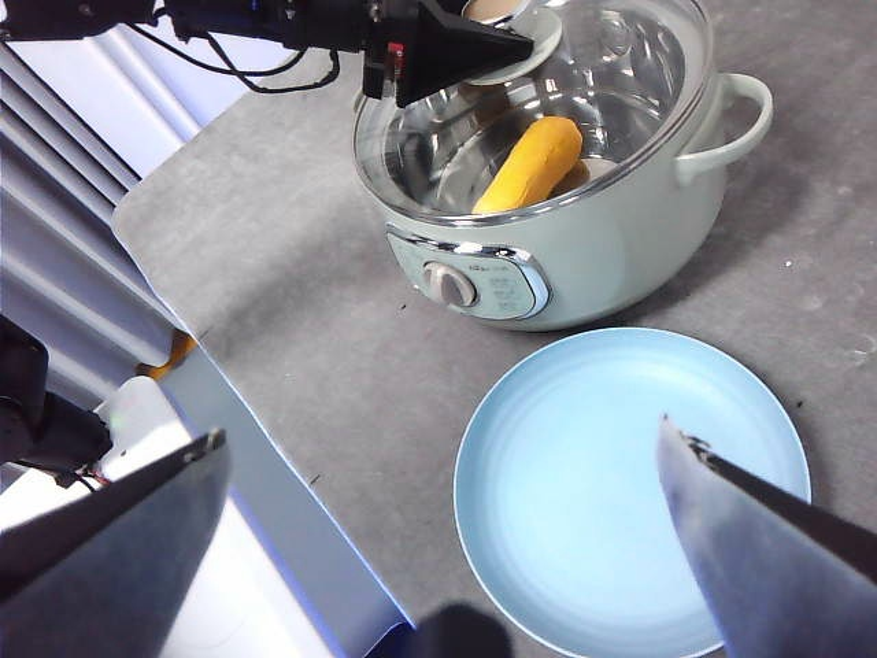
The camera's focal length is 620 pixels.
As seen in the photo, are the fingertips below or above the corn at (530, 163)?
below
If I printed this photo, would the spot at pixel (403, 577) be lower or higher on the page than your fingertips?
lower
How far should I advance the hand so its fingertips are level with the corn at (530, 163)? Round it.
35 centimetres
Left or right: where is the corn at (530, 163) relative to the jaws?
right
